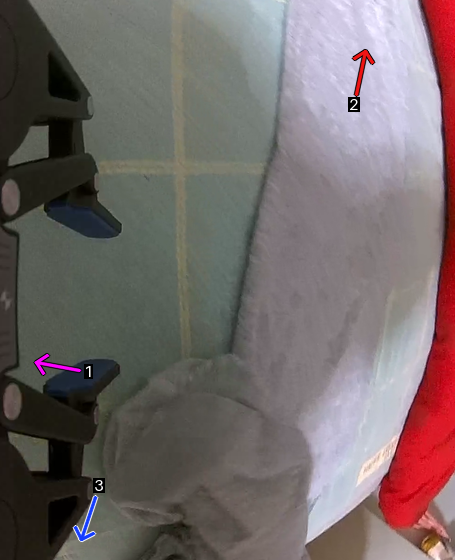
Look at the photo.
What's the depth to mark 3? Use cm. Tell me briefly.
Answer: Roughly 26.4 centimeters.
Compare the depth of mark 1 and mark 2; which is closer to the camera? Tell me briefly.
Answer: Going with mark 1.
